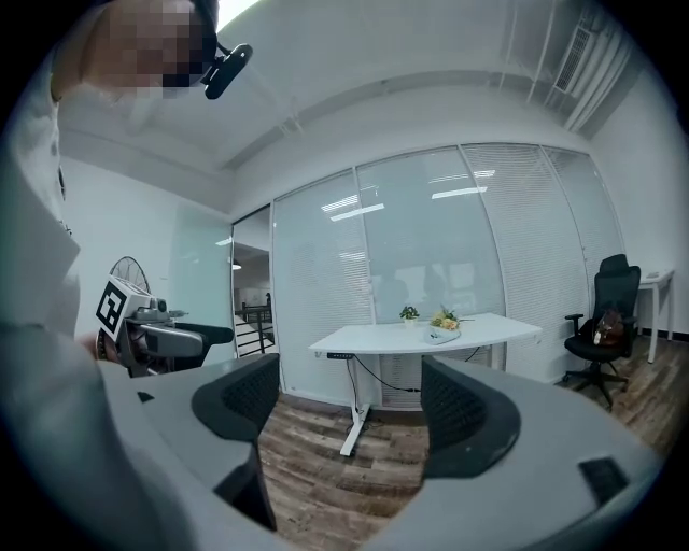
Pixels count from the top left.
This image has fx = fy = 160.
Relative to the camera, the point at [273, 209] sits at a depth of 1.8 meters.
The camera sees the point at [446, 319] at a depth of 0.8 meters.
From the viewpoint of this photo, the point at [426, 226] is 1.2 meters away.
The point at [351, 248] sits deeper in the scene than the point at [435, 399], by 1.4 meters.
